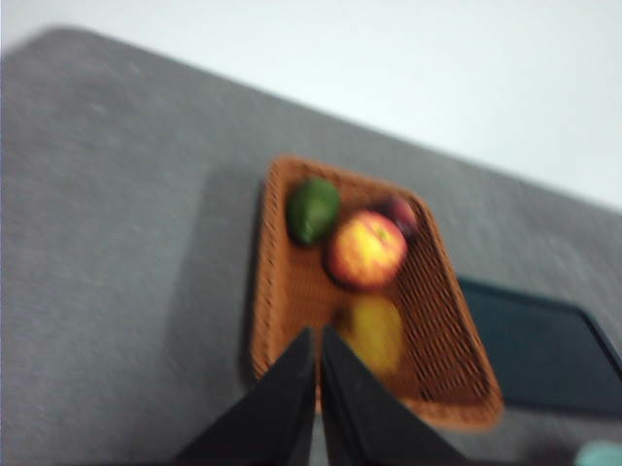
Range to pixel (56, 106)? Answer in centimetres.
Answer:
49.8 cm.
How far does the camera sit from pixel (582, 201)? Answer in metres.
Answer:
0.915 m.
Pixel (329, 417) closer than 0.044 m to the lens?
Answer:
No.
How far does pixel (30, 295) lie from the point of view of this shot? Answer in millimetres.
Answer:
324 mm.
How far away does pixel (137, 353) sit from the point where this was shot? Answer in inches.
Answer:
12.7 in.
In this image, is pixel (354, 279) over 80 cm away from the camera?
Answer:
No.
